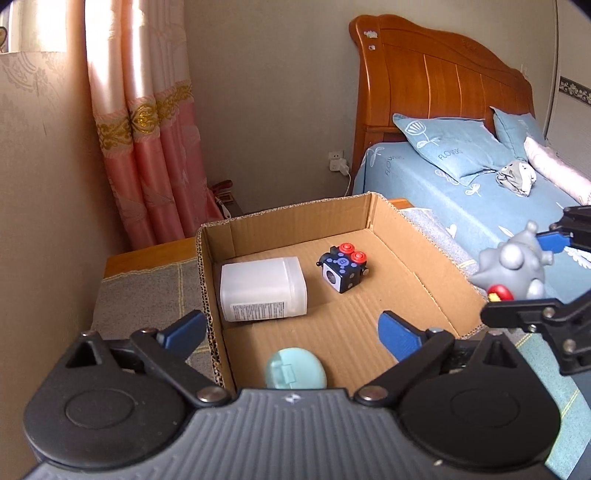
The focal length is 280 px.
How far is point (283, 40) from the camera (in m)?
0.902
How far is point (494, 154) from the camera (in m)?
0.994
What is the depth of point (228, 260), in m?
0.357
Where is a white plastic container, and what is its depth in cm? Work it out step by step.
Position in the image: (262, 290)
Endpoints: (219, 294), (306, 285)
Apparent size = sqrt((306 - 219)^2 + (294 - 285)^2) = 87 px
True size: about 8.3 cm
Depth = focal length * true size / apparent size = 280 * 8.3 / 87 = 26.7 cm
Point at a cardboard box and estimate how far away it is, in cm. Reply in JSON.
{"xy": [432, 280], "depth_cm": 29.5}
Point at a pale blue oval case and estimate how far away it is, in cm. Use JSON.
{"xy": [296, 373], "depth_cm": 21.6}
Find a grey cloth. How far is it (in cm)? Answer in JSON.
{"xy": [144, 292], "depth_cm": 32.0}
